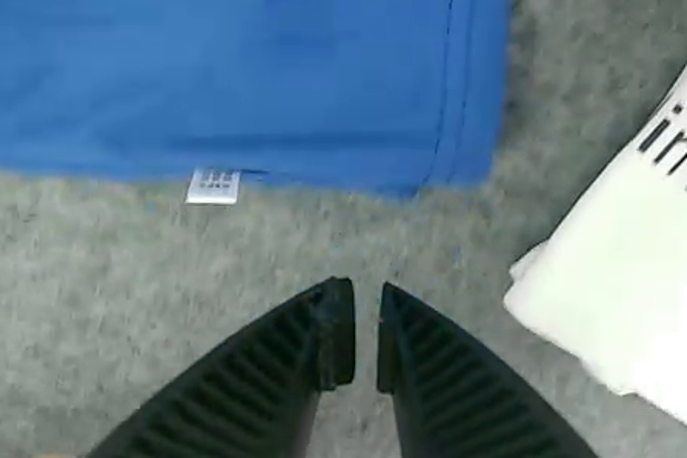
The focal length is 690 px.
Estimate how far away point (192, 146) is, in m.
0.216
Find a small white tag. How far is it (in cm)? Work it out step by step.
Pixel: (212, 186)
Edges: (189, 186), (238, 186)
Size in pixels = 238 - 189 = 49 px
Actual size ~ 1.5 cm
Distance = focal length * actual size / size in pixels = 690 * 1.5 / 49 = 21.1 cm
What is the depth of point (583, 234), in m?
0.217
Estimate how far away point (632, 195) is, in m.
0.214
